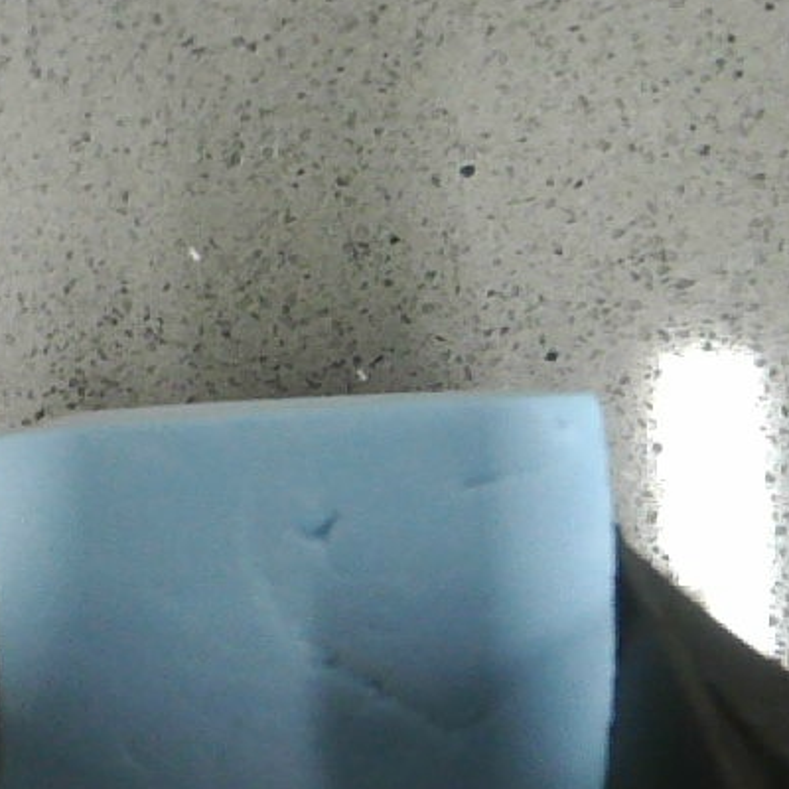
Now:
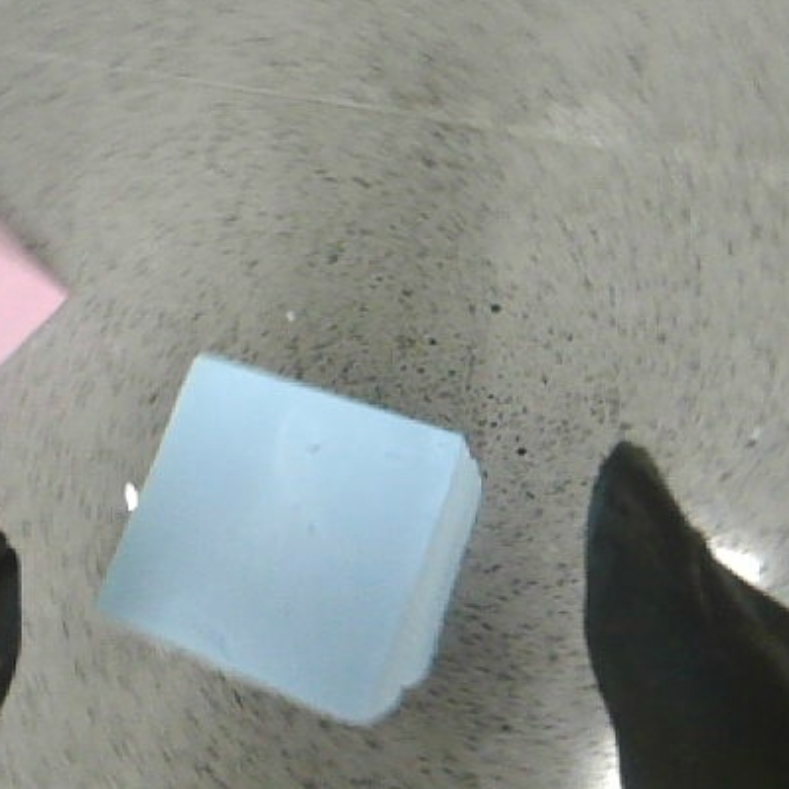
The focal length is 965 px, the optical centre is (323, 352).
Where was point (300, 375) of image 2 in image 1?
[227, 334]
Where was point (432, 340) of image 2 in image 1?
[393, 237]
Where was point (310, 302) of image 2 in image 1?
[217, 228]
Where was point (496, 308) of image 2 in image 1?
[467, 171]
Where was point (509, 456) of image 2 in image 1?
[537, 367]
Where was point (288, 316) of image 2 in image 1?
[192, 254]
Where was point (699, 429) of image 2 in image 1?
[786, 264]
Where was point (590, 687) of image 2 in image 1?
hidden
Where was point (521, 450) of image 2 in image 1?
[551, 355]
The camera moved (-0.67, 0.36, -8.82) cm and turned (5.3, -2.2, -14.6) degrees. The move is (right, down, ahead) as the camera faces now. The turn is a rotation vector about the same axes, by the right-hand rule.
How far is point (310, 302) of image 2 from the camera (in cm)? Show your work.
Same point in image 1: (217, 228)
Lens distortion: small
Corrected for the turn = (217, 228) rotated by (-5.3, 2.2, 14.6) degrees = (278, 299)
Parallax in x = 278 - 310 = -32 px
Pixels from centre = 278 - 323 = -45 px
Depth = (focal length * move right - pixels from centre * move ahead) / parallax = (965 * (-0.67) - (-45) * (-8.82)) / (-32) = (-646.55 - 396.9) / (-32) = -1043.45 / (-32) = 32.6 cm
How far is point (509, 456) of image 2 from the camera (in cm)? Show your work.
Same point in image 1: (537, 367)
Lens distortion: small
Corrected for the turn = (537, 367) rotated by (-5.3, 2.2, 14.6) degrees = (555, 516)
Parallax in y = 516 - 456 = 60 px
Pixels from centre = 516 - 352 = 164 px
Depth = (focal length * move down - pixels from centre * move ahead) / parallax = (965 * 0.36 - 164 * (-8.82)) / 60 = (347.4 - (-1446.48)) / 60 = 1793.88 / 60 = 29.9 cm
